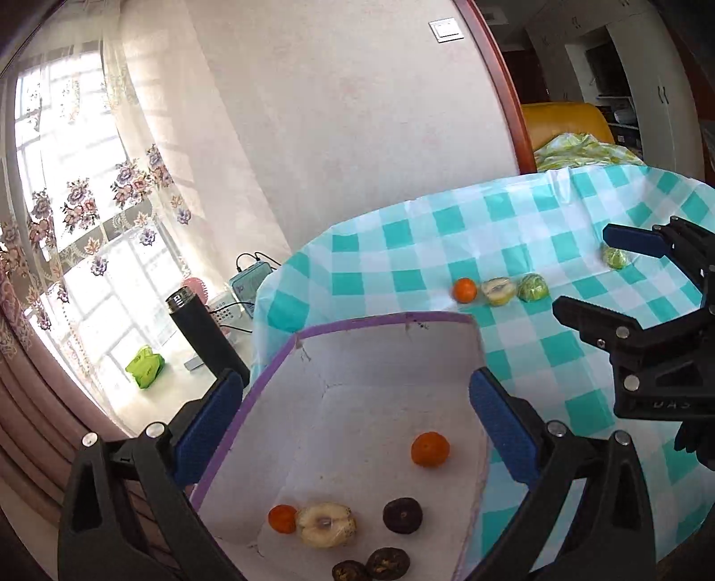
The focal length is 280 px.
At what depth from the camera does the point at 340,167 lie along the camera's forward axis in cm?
91.7

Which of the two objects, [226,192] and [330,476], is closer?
[330,476]

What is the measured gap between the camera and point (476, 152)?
75.6 centimetres

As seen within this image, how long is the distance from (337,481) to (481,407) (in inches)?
10.74

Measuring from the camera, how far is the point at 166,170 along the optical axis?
30.65 inches

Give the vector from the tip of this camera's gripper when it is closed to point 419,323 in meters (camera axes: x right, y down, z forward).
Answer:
(0.074, -0.001, 0.188)

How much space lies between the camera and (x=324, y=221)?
1058mm

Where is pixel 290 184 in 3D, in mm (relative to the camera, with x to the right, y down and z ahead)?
(-242, -401, 927)

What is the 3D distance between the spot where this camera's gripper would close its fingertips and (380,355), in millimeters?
242

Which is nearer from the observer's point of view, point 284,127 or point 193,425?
point 193,425

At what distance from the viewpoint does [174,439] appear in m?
0.060

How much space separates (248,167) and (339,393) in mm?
719

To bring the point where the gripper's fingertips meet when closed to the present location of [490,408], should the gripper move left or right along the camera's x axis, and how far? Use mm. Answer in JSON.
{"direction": "right", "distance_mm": 49}

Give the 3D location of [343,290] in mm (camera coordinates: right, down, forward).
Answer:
(-24, -8, 499)

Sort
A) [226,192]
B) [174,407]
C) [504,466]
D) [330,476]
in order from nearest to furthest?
[504,466] < [330,476] < [174,407] < [226,192]

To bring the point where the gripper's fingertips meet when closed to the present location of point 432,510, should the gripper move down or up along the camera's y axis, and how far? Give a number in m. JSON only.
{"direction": "down", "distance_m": 0.188}

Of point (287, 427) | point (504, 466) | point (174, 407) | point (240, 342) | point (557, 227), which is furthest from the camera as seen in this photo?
point (240, 342)

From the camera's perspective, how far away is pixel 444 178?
0.843 meters

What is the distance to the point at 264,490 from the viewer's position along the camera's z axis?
27.0cm

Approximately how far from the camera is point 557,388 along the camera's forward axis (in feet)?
0.861

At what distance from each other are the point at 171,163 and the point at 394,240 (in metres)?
0.902

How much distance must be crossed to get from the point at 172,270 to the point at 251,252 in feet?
1.664

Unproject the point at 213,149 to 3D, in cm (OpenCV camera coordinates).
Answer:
(-47.7, -48.4, 73.4)

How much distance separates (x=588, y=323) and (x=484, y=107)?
876mm

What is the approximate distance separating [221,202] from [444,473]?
978mm

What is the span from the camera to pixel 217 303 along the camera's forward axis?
28.25 inches

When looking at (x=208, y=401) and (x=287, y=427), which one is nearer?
(x=208, y=401)
